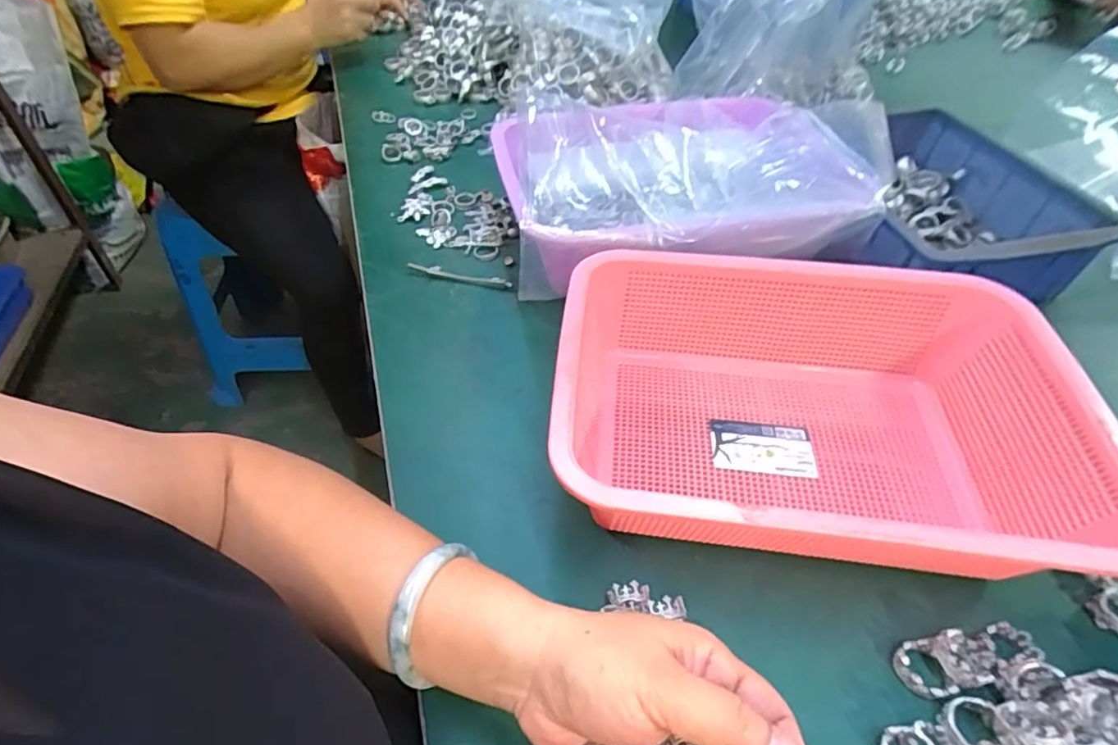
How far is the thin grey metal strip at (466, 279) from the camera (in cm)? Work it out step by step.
Opposite edges: (407, 268), (512, 287)
Real span ≈ 10.0 cm
Span in pixels = sqrt((512 - 407)^2 + (287 - 268)^2) = 107 px
Focal length ≈ 580 px
Distance from the camera = focal length * real span / span in pixels = 580 * 10.0 / 107 = 54.2 cm
